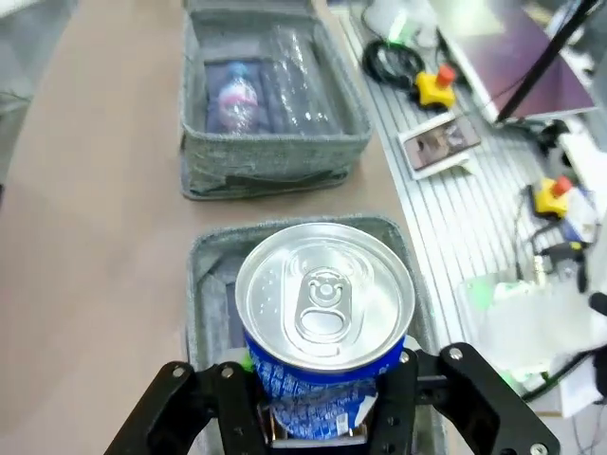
Query: I want to know how far the blue-and-white can seen at (322,314) is from the camera.
Result: approx. 9.6 centimetres
Query: Can you tell if the spot at pixel (27,264) is more than 20 centimetres away from the camera? Reply YES or NO.
Result: YES
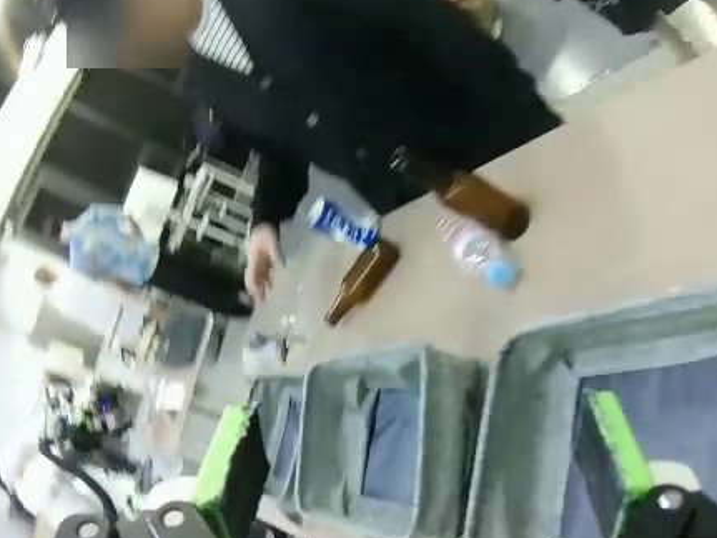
Query: I want to know how far the spot at pixel (558,95) is from the camera.
Result: approx. 222.8 centimetres
Query: Can you tell if the blue can seen at (341,222) is more than 47 centimetres away from the camera? Reply YES or NO.
Result: YES
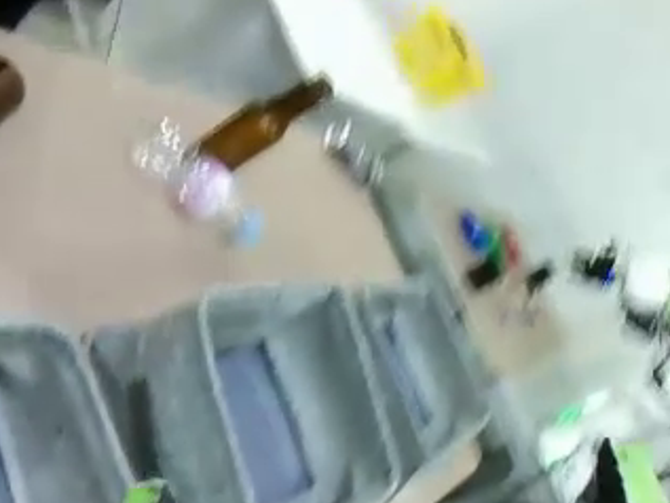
Query: I want to know how far the spot at pixel (142,148) is from the camera.
Result: approx. 79.5 centimetres
Query: Can you tell if the spot at pixel (72,9) is more than 200 centimetres away from the camera? Reply YES or NO.
Result: YES
